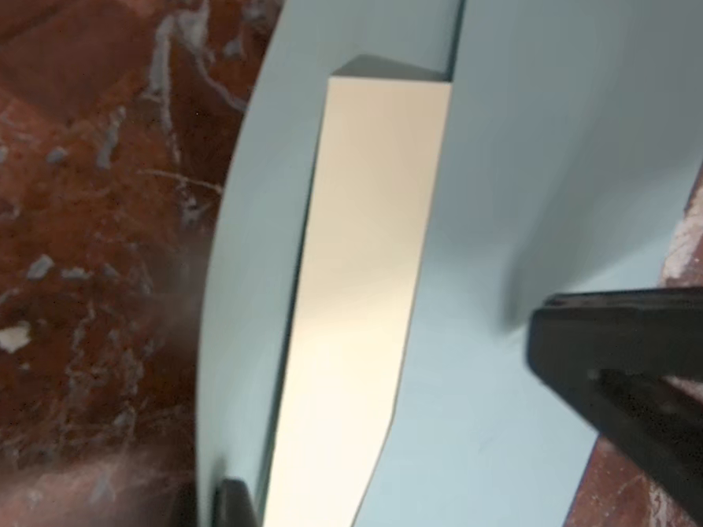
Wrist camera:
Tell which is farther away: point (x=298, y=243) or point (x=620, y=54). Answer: Point (x=620, y=54).
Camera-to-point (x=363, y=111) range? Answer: 97 mm.
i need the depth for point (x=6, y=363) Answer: 81 mm.
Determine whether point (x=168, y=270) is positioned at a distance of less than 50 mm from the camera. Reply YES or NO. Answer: NO.
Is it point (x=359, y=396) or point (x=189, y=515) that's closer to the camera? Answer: Point (x=189, y=515).
